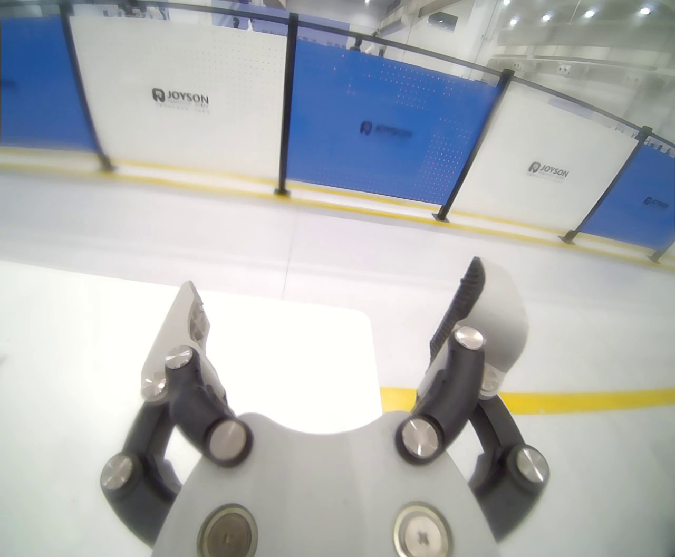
<question>Quick one: depth of the spot at pixel (69, 302)?
[A] 16 cm [B] 26 cm [C] 64 cm [D] 40 cm</question>
<answer>D</answer>
<question>Quick one: depth of the spot at pixel (485, 32)?
[A] 81 cm [B] 166 cm [C] 690 cm [D] 338 cm</question>
<answer>D</answer>
<question>Quick one: depth of the spot at pixel (308, 207)?
[A] 130 cm [B] 199 cm [C] 55 cm [D] 85 cm</question>
<answer>B</answer>
<question>Quick one: depth of the spot at pixel (455, 99)?
[A] 365 cm [B] 175 cm</question>
<answer>B</answer>
<question>Quick one: depth of the spot at pixel (487, 237)?
[A] 444 cm [B] 102 cm [C] 213 cm</question>
<answer>C</answer>
<question>Quick one: depth of the spot at pixel (220, 98)?
[A] 79 cm [B] 173 cm</question>
<answer>B</answer>
<question>Depth of the spot at pixel (493, 84) from the viewer?
[A] 331 cm [B] 169 cm</question>
<answer>B</answer>
<question>What is the direct line distance between the spot at pixel (455, 99) and the spot at pixel (487, 237)?
[A] 110 cm [B] 69 cm</question>
<answer>A</answer>
